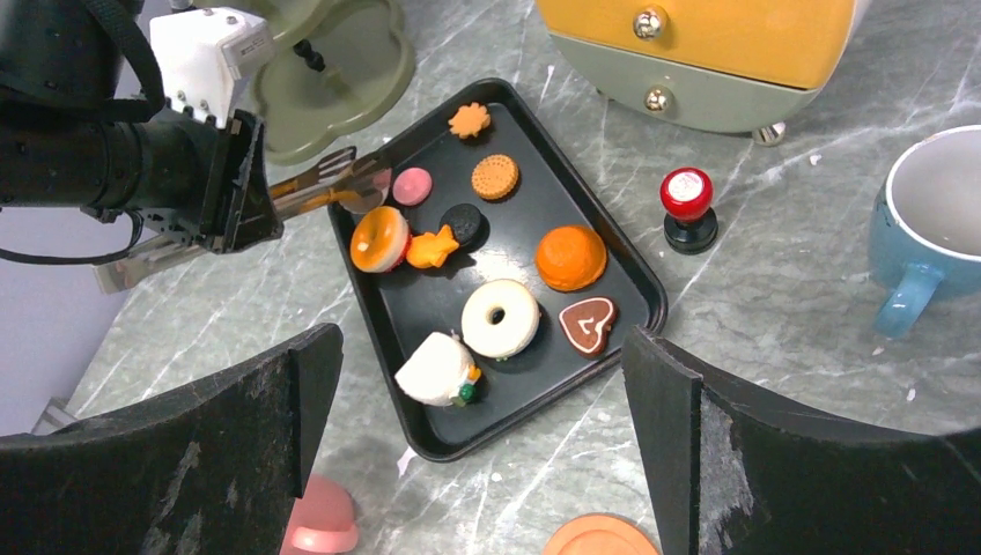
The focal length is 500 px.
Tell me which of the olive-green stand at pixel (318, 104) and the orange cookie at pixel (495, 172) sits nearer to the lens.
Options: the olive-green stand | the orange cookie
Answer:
the orange cookie
